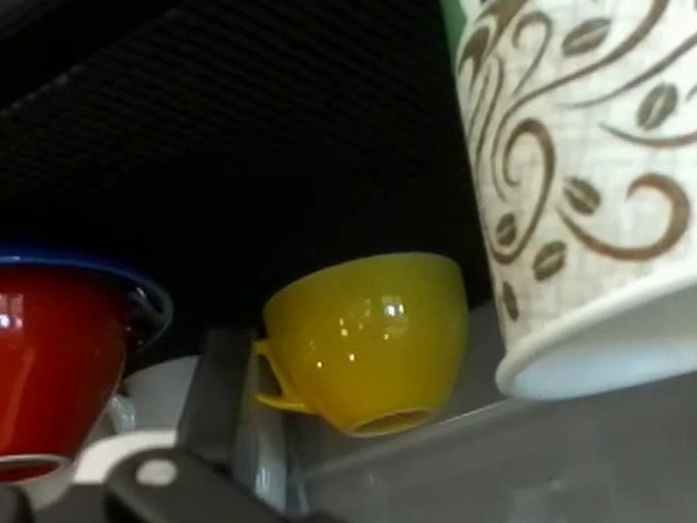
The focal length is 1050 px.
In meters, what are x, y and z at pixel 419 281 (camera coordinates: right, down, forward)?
(0.030, 0.008, 0.446)

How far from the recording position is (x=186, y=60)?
272mm

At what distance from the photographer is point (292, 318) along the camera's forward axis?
45.1 centimetres

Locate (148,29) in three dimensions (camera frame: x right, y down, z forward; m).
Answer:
(-0.049, -0.057, 0.257)

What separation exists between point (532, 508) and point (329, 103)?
0.283m

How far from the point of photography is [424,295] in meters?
0.448

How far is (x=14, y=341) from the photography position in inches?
13.53

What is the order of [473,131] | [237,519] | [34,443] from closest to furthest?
[237,519], [473,131], [34,443]

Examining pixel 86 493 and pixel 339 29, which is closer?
pixel 86 493

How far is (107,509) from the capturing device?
112 millimetres

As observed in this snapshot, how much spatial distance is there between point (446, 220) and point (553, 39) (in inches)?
9.72

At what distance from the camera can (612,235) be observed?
15.6cm

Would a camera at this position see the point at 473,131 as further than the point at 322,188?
No

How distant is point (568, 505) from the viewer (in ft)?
1.662

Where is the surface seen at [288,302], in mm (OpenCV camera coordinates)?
(-26, 18, 450)

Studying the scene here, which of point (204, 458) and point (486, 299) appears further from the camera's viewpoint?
point (486, 299)

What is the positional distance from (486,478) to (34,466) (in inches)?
9.76

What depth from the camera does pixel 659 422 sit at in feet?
1.617

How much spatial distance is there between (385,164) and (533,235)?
189 mm

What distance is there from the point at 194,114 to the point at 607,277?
17.1cm

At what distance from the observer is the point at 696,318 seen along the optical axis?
6.53 inches

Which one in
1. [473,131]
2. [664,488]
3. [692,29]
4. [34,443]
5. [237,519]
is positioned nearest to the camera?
[237,519]

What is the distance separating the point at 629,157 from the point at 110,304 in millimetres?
250
